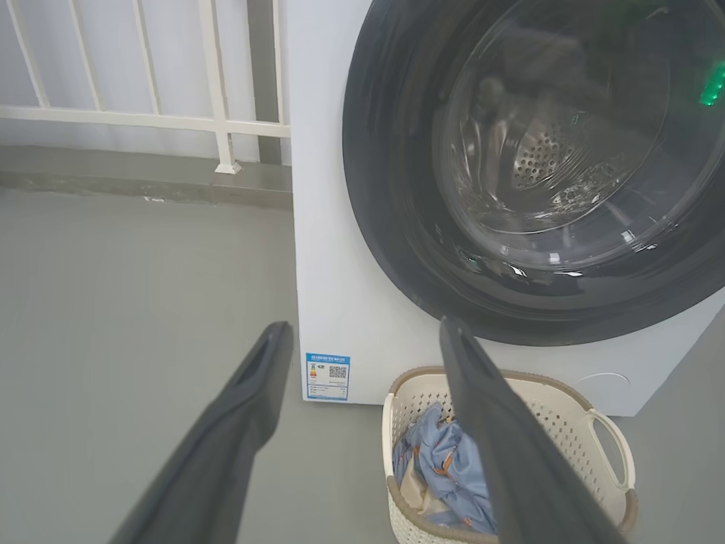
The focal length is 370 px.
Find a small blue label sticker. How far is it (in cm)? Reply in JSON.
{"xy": [328, 367], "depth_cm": 55.0}
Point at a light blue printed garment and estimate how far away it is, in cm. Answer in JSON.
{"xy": [448, 467], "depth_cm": 46.7}
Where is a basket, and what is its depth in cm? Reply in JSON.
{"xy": [563, 410], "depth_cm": 53.3}
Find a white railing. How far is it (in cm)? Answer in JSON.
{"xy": [220, 125], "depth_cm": 109.5}
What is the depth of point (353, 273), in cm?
46.1
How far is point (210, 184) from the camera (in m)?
1.15
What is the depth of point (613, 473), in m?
0.44
